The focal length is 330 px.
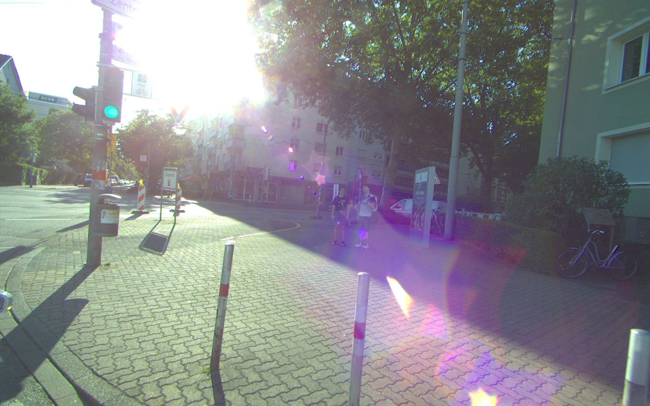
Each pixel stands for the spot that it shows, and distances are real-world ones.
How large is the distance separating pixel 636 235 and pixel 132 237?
11.8 m

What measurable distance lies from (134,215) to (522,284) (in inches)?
557

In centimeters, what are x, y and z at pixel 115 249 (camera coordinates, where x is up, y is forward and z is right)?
(-75, 695, -439)

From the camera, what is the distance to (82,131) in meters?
65.8

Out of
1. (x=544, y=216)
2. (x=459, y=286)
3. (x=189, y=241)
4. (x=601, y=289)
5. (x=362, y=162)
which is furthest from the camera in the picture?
(x=362, y=162)

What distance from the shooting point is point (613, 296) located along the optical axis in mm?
6126

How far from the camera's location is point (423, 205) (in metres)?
10.2

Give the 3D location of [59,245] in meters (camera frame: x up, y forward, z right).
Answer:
(-0.65, 6.85, -5.48)

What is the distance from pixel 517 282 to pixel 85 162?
82358mm

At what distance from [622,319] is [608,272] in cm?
335

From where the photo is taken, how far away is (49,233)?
8153mm

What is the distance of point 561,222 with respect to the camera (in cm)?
861

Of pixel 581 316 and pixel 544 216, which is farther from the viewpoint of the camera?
pixel 544 216

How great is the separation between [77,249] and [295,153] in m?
39.3

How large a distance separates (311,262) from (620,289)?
6260 millimetres

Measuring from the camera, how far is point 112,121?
5.25 meters

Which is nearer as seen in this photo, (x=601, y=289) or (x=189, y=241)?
(x=601, y=289)

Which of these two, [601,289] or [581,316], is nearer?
[581,316]

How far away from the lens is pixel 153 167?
4058 centimetres

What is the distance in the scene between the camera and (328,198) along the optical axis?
48.4 m

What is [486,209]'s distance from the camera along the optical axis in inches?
509

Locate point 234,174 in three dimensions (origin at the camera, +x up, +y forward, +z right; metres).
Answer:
(4.25, 38.80, -10.75)

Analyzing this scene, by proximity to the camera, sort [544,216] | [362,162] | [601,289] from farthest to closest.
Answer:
[362,162]
[544,216]
[601,289]
